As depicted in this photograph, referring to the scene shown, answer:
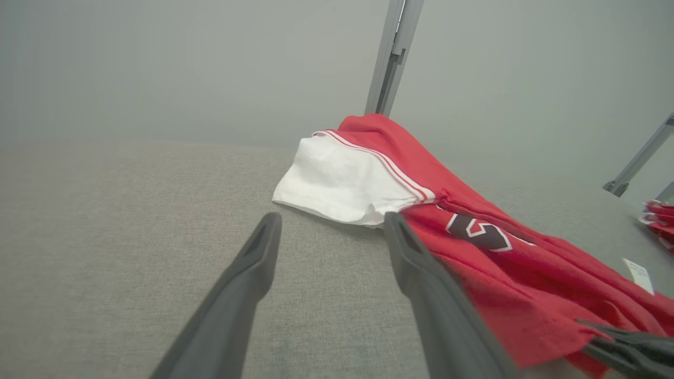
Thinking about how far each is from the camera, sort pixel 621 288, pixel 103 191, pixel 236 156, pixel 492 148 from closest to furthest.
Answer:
pixel 621 288
pixel 103 191
pixel 236 156
pixel 492 148

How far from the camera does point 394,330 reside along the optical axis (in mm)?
179

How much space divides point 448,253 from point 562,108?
84.2 centimetres

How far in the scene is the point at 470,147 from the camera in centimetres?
79.1

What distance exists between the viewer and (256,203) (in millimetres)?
265

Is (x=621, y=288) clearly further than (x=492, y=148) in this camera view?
No

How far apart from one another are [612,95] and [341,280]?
104.1 cm

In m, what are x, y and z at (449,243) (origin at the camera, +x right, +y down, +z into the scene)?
(0.096, 0.051, 0.218)

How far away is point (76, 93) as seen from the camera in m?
0.550

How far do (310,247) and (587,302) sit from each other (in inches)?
8.69

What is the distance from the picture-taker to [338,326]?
17.6cm

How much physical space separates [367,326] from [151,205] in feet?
0.717

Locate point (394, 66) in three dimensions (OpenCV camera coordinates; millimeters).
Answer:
(145, -290, 636)

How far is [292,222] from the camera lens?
9.83 inches

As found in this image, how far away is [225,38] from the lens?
0.541 m

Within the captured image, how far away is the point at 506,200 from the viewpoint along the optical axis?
367 millimetres

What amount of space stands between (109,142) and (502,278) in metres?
0.466

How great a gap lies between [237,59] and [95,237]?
484 mm

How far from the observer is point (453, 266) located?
0.191 m

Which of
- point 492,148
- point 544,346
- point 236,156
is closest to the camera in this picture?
point 544,346

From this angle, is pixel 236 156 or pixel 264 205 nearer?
pixel 264 205

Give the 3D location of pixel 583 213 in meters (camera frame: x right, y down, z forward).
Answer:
(0.382, 0.047, 0.386)

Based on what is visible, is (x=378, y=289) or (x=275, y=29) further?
(x=275, y=29)
